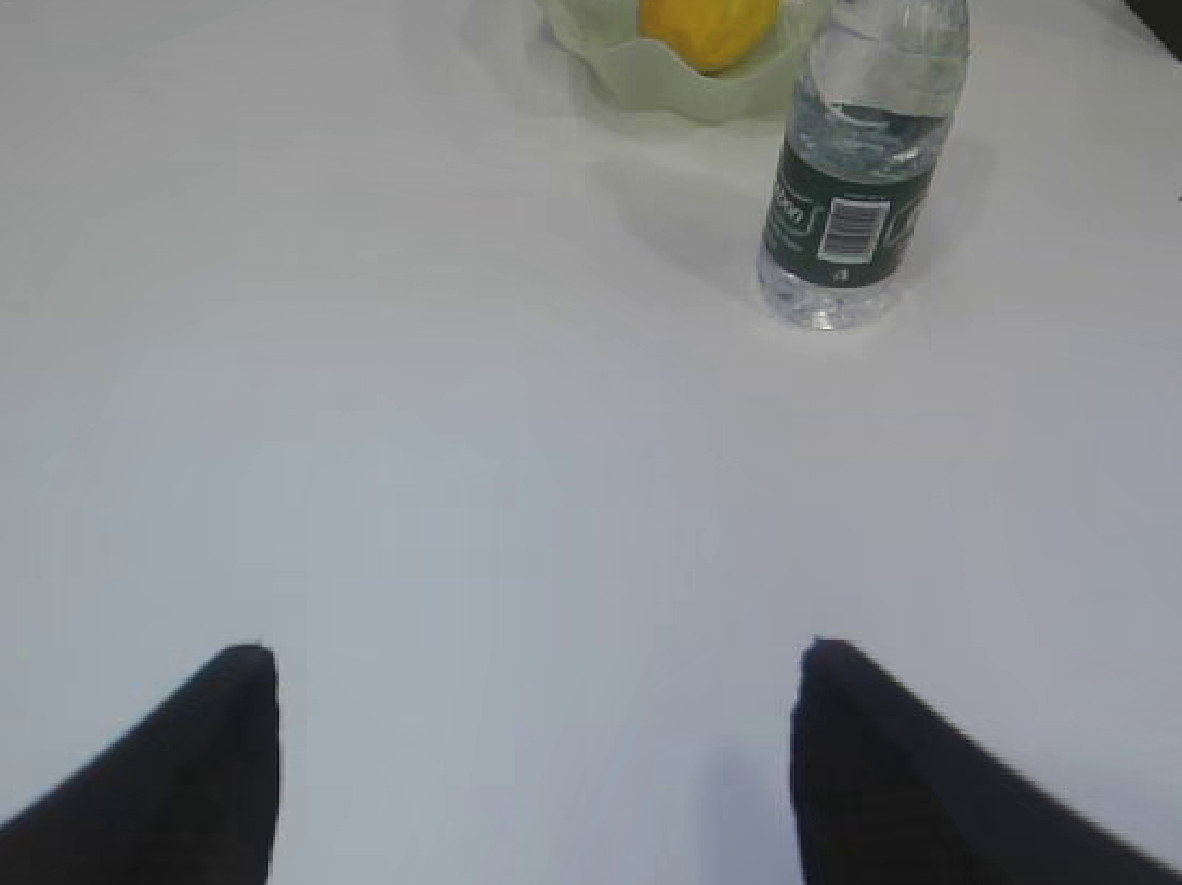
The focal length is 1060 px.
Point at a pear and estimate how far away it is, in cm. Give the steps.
Pixel: (708, 3)
Opposite edges: (639, 15), (778, 15)
Size in pixels = 778 - 639 = 139 px
True size ≈ 7.2 cm
Depth = focal length · true size / size in pixels = 1060 · 7.2 / 139 = 54.9 cm
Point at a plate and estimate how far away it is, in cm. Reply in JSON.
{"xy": [691, 72], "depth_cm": 51.4}
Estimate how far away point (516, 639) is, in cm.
37.1
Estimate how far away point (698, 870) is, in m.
0.32
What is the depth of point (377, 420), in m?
0.43
